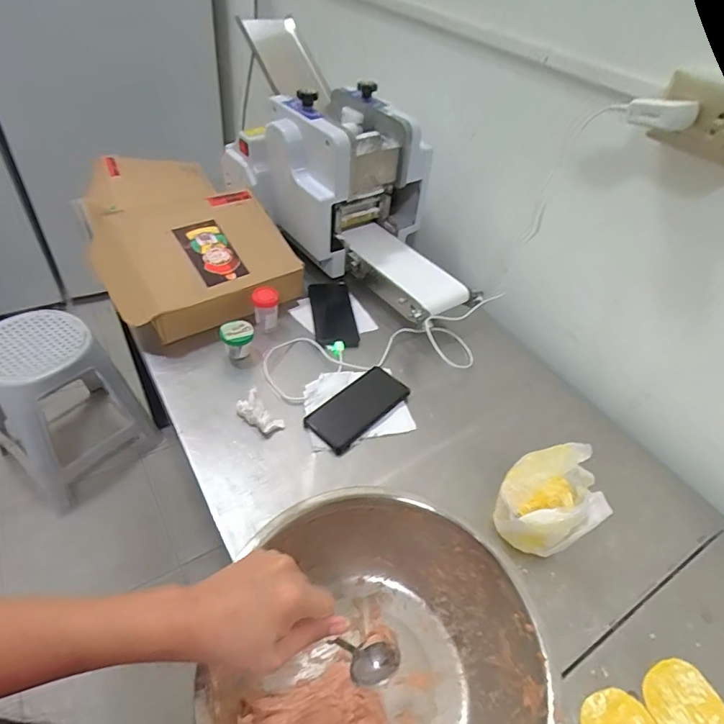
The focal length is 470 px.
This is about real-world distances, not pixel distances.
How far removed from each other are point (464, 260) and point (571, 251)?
0.341 m

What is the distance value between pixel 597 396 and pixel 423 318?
0.310 meters

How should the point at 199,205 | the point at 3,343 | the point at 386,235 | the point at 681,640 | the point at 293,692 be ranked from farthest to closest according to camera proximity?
1. the point at 3,343
2. the point at 386,235
3. the point at 199,205
4. the point at 681,640
5. the point at 293,692

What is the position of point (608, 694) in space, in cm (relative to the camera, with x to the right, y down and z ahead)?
(25.3, 34.2, 48.7)

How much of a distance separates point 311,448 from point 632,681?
17.63 inches

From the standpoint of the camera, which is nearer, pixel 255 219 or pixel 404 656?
pixel 404 656

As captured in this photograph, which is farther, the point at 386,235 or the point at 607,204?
the point at 386,235

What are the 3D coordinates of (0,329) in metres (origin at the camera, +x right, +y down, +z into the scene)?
(-0.938, -0.083, 1.231)

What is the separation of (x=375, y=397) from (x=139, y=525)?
3.335 ft

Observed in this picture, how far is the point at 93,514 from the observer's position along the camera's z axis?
1377mm

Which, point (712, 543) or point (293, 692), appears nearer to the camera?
point (293, 692)

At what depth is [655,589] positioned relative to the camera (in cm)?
57.1

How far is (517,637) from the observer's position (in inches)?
17.22

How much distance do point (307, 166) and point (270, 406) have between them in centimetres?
42.8

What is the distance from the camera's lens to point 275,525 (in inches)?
18.13

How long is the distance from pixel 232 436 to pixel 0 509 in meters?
1.080

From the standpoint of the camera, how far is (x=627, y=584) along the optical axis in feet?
1.883

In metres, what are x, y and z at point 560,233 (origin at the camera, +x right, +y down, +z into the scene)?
(0.298, -0.193, 0.712)

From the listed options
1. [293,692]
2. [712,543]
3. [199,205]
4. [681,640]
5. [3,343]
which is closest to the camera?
[293,692]

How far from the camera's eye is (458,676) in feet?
1.598

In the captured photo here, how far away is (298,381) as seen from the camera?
29.10 inches

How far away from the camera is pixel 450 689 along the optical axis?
1.569 ft

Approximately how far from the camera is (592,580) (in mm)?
574
